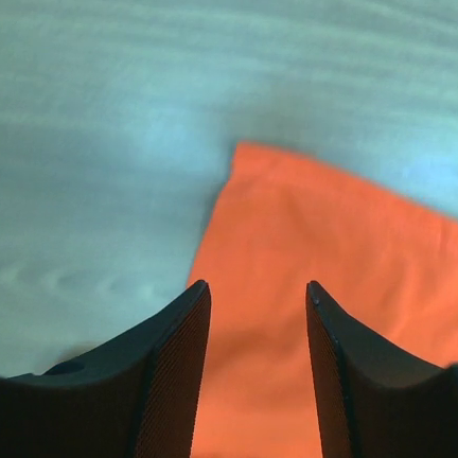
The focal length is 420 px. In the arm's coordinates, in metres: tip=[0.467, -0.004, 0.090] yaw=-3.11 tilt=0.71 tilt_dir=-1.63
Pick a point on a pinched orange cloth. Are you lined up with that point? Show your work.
Pinched orange cloth: pixel (297, 222)
Going straight down, the gripper lands at: (252, 246)
Offset right in the image ≈ 0.023 m
Offset up in the image ≈ 0.012 m
Image right, in the arm's axes = (cos(yaw), sin(yaw)) = (cos(-3.11), sin(-3.11)) = (-1.000, -0.032)
Image up, in the arm's axes = (-sin(yaw), cos(yaw)) = (0.032, -1.000)
Move = offset right * image right + offset up * image up = 0.023 * (-1.000, -0.032) + 0.012 * (0.032, -1.000) = (-0.023, -0.013) m
New position = tip + move = (0.467, -0.004) + (-0.023, -0.013) = (0.444, -0.017) m
Distance to move = sqrt((-0.023)^2 + (-0.013)^2) = 0.026 m
Lined up (within 0.02 m)? 0.026 >= 0.02, so no
